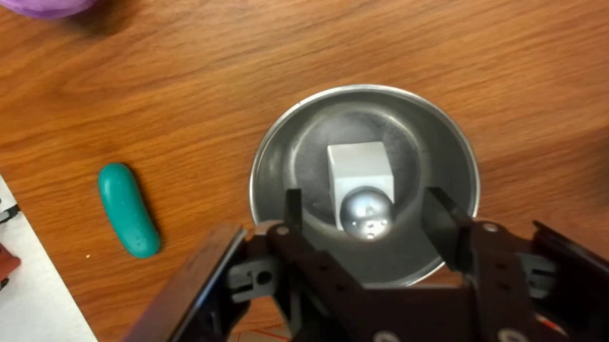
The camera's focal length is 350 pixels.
depth at the point at (320,130)	0.23 meters
lens-to-point at (511,18) distance	0.20 meters
the point at (216,42) depth value	0.22 meters
